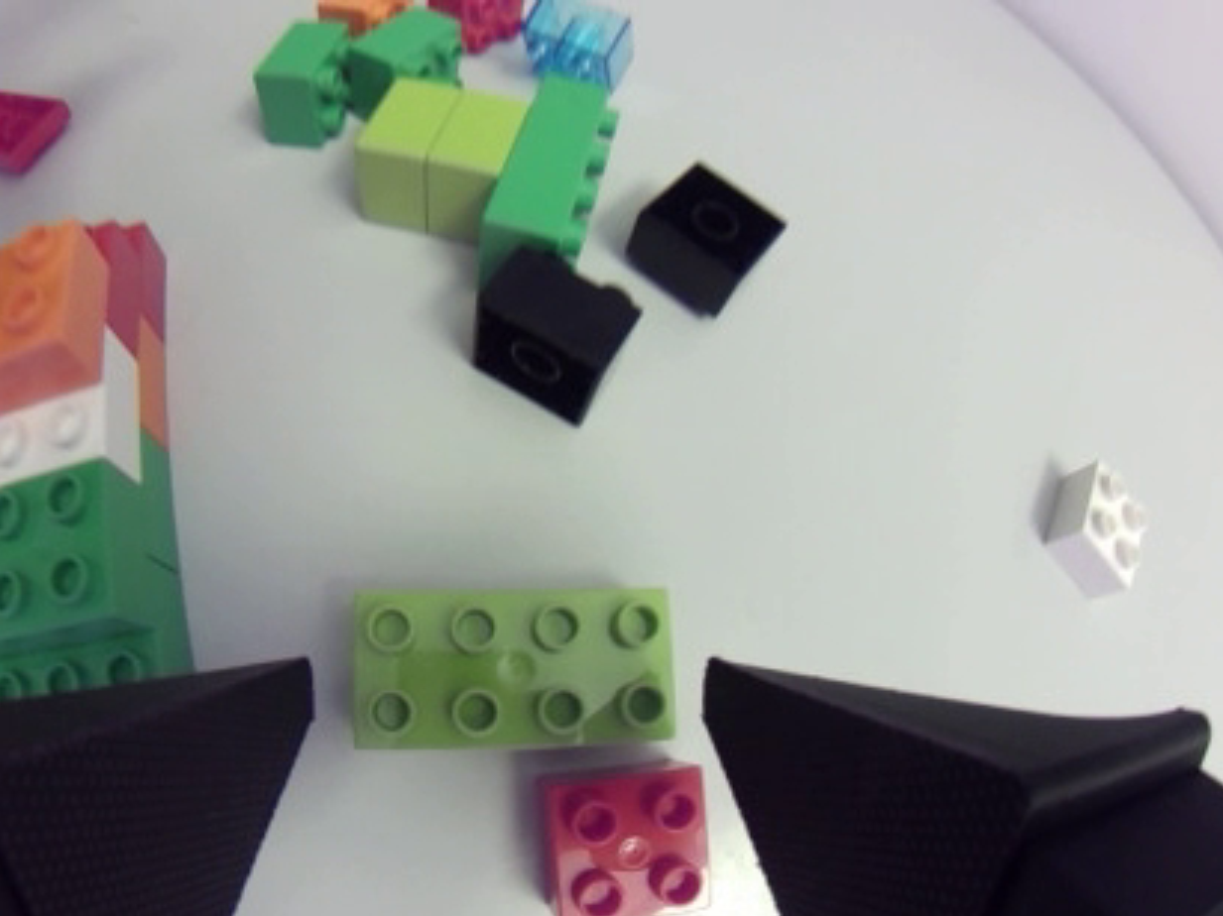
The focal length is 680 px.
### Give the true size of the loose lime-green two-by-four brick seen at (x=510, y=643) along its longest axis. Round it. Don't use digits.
Six centimetres.

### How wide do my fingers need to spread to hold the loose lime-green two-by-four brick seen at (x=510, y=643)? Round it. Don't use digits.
Three centimetres.

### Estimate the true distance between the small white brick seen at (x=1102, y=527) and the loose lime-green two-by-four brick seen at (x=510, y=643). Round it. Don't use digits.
Nineteen centimetres.

